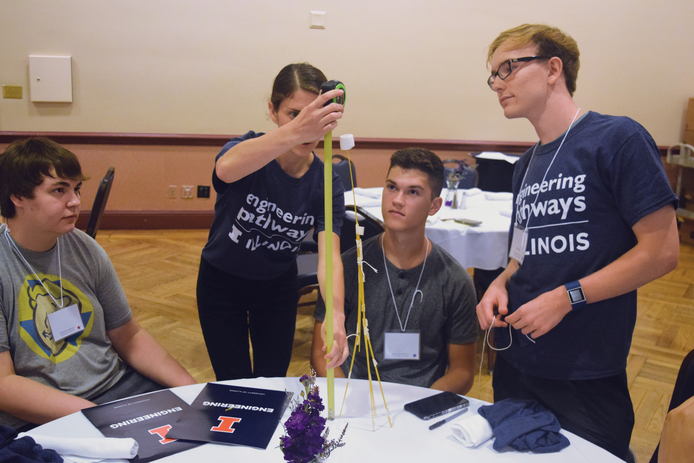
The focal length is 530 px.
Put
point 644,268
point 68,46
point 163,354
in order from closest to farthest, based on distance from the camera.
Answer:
point 644,268, point 163,354, point 68,46

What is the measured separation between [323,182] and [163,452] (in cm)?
81

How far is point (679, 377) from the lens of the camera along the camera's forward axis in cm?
121

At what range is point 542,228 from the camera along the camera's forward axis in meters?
1.30

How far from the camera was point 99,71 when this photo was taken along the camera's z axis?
493 centimetres

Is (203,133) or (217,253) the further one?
(203,133)

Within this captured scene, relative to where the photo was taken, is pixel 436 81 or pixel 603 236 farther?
pixel 436 81

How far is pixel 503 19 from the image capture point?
547 centimetres

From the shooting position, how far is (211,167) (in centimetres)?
536

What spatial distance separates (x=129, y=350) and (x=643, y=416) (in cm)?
221

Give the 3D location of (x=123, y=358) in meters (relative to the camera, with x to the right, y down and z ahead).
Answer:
(-0.67, 0.38, 1.59)

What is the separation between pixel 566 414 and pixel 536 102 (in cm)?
78

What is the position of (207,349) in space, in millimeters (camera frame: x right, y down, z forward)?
(-618, 524, 2340)

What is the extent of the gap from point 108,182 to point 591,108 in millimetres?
5187

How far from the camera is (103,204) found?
2.74 meters

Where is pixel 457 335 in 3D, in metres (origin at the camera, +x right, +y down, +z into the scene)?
(0.34, 0.32, 1.63)

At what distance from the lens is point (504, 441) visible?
106cm

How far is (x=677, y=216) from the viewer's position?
572 centimetres

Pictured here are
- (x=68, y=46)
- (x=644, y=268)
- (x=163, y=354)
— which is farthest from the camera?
(x=68, y=46)

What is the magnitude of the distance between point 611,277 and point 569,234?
0.14m

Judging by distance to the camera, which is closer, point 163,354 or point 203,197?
point 163,354

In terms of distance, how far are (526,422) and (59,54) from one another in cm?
520

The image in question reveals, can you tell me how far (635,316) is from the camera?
4.20 feet
